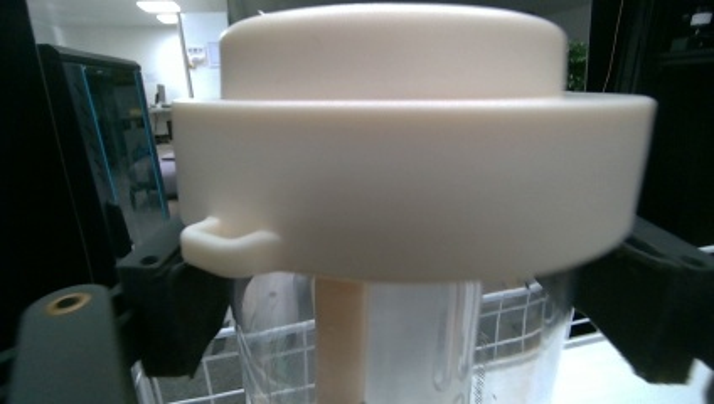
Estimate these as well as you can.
Operator: Does the spot at column 24, row 115 appear deeper in the image than the spot at column 627, row 47? Write 1 for yes and 0 for no.
Robot: 0
Operator: distance from the spot at column 59, row 217 to the spot at column 701, row 228? (Unit: inches) No need to be exact.
Robot: I'd say 74 inches.
Operator: what depth is the spot at column 627, row 24 at
(Unit: inches) No need to be exact.
Robot: I'd say 43 inches.
Operator: Which lies at the greater depth: the spot at column 701, row 228 or the spot at column 9, row 268?
Robot: The farther one is the spot at column 701, row 228.
Operator: Length of the straight line joining the spot at column 605, row 29 and the spot at column 627, row 47? (Unit: inches) No need to be exact.
Robot: I'd say 3 inches.
